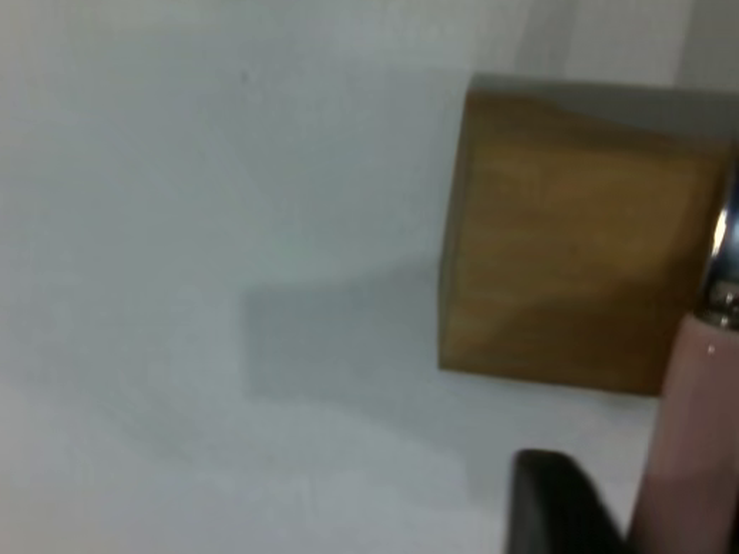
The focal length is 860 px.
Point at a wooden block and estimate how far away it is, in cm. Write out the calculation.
Position in the image: (583, 242)
Opposite edges: (559, 383), (598, 123)
Apparent span = √((598 − 559)² + (383 − 123)²) = 263 px
Real span ≈ 3.4 cm
Distance from the camera = focal length × real span / apparent span = 860 × 3.4 / 263 = 11.1 cm
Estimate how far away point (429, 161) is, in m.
0.131
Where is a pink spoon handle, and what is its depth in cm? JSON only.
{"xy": [689, 469], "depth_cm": 10.7}
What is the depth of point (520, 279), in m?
0.110
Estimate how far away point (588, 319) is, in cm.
11.1
